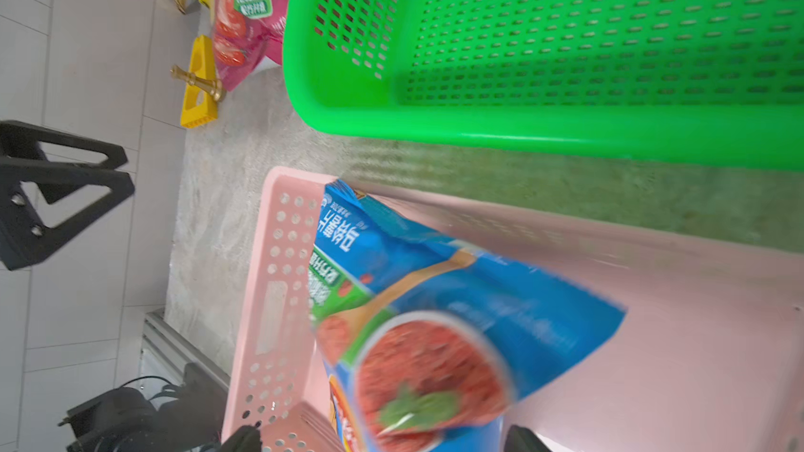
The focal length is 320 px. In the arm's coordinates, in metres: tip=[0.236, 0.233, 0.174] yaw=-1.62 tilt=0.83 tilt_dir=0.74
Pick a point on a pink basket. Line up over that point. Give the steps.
Pink basket: at (698, 422)
Spot straight below the gripper: (526, 353)
Gap right in the image ≈ 0.085 m
Gap up in the image ≈ -0.023 m
Image right, in the arm's axes = (cos(yaw), sin(yaw)) = (cos(-1.62), sin(-1.62)) = (-0.049, -0.999)
Image up, in the arm's axes = (-sin(yaw), cos(yaw)) = (0.999, -0.049)
Move = gap right × image right + gap up × image up = 0.085 × (-0.049, -0.999) + (-0.023) × (0.999, -0.049) = (-0.027, -0.084) m
New position = tip + move = (0.236, 0.233) + (-0.027, -0.084) = (0.209, 0.149) m
Distance to move = √((-0.027)² + (-0.084)²) = 0.088 m
Lined up before the move (within 0.02 m)? 0.088 ≥ 0.02, so no
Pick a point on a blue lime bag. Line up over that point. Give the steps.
Blue lime bag: at (448, 329)
Spot straight below the gripper: (526, 353)
Gap right in the image ≈ -0.002 m
Gap up in the image ≈ 0.026 m
Image right, in the arm's axes = (cos(yaw), sin(yaw)) = (cos(-1.62), sin(-1.62)) = (-0.049, -0.999)
Image up, in the arm's axes = (-sin(yaw), cos(yaw)) = (0.999, -0.049)
Move = gap right × image right + gap up × image up = -0.002 × (-0.049, -0.999) + 0.026 × (0.999, -0.049) = (0.026, 0.001) m
New position = tip + move = (0.236, 0.233) + (0.026, 0.001) = (0.262, 0.234) m
Distance to move = √(0.026² + 0.001²) = 0.026 m
Lined up before the move (within 0.02 m)? 0.026 ≥ 0.02, so no
